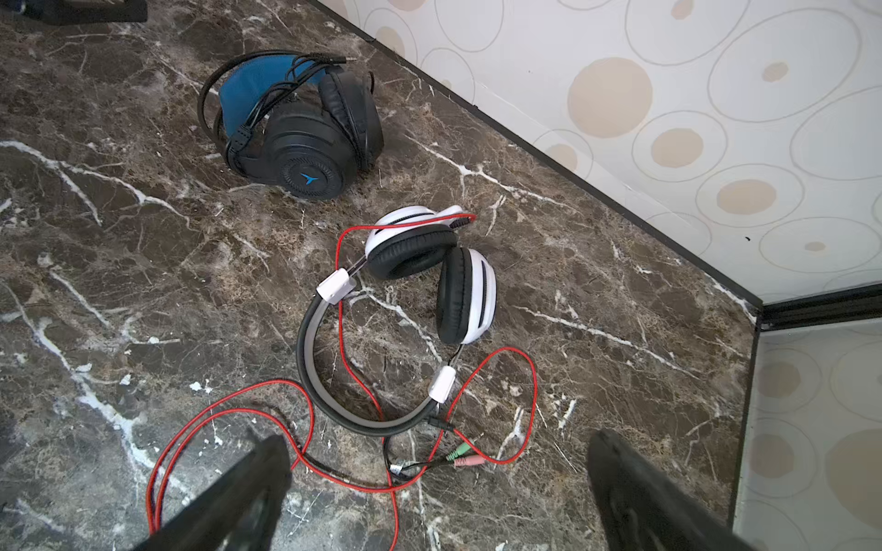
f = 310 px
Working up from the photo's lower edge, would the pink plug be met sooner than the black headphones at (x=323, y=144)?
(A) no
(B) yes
B

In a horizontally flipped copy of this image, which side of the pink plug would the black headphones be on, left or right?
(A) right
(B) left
A

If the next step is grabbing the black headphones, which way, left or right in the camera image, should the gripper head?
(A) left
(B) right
A

